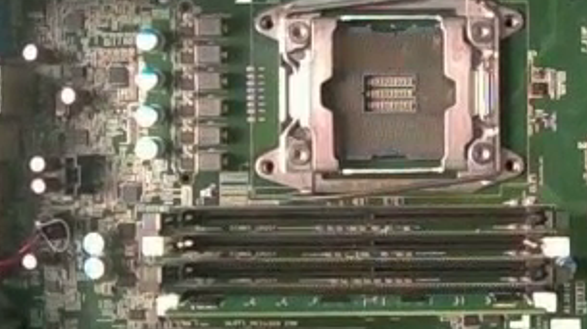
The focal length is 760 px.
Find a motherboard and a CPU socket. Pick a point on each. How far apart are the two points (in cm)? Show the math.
Motherboard: at (337, 108), depth ≈ 29.6 cm
CPU socket: at (389, 75), depth ≈ 29.7 cm
Gap in the image plane ≈ 2.4 cm
Depth gap = 29.7 - 29.6 = 0.1 cm
Distance = √(gap in the image plane² + depth gap²) = √(2.4² + 0.1²) = 2.4 cm
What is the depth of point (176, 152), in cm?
29.8
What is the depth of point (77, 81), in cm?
29.8
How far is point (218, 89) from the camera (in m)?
0.296
